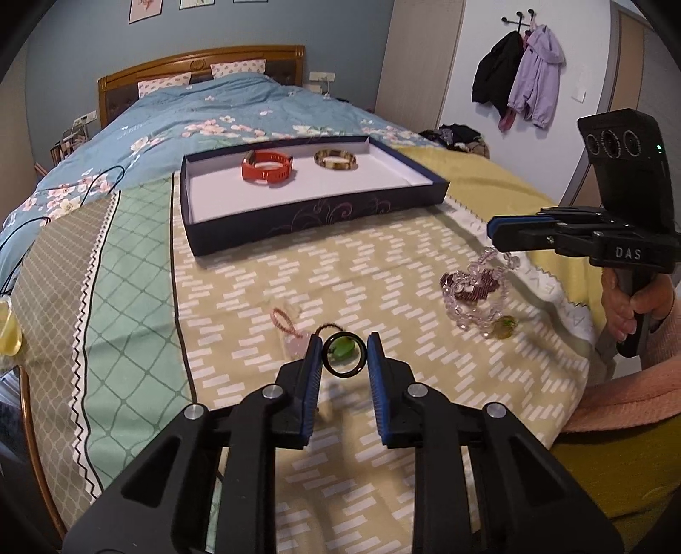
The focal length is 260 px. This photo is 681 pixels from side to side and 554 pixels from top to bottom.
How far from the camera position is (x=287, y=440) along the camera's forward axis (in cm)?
6.5

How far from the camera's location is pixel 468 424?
0.215 feet

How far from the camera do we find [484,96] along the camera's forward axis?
4.165 feet

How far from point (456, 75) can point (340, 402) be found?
7.536ft

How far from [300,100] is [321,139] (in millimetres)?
1256

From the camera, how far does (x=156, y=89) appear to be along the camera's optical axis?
1.181 meters

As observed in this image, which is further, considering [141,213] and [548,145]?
[548,145]

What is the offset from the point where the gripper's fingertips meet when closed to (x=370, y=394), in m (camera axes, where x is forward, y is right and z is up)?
(0.006, 0.015, -0.033)

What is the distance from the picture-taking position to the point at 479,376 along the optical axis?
5.86 inches

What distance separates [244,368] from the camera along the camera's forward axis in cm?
13.6

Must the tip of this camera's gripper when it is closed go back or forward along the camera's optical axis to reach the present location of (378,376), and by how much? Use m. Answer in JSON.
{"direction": "back", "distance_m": 0.041}

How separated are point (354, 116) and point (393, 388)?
127.4cm

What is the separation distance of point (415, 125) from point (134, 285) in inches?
97.60

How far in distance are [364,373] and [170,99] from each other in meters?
1.996

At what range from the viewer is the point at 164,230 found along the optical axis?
21.2 centimetres

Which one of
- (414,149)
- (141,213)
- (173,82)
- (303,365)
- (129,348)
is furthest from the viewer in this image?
(173,82)

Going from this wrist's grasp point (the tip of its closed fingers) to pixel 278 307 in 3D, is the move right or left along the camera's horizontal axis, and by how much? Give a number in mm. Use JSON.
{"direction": "left", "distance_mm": 44}

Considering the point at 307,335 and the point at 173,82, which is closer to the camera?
the point at 307,335

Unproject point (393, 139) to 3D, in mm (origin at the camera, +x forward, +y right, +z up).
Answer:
(856, 184, 494)

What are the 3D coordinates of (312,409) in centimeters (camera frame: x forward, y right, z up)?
(7.8, -1.0, -4.4)

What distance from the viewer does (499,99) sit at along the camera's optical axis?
3.783ft

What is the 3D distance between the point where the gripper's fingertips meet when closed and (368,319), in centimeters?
4.8

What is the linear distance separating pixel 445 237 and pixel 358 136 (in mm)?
252

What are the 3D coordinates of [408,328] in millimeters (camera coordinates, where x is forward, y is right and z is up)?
(174, 45, -37)

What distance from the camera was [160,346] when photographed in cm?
13.2

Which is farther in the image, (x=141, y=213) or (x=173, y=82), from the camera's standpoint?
(x=173, y=82)

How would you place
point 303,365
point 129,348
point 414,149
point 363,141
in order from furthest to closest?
point 414,149 > point 363,141 > point 129,348 > point 303,365
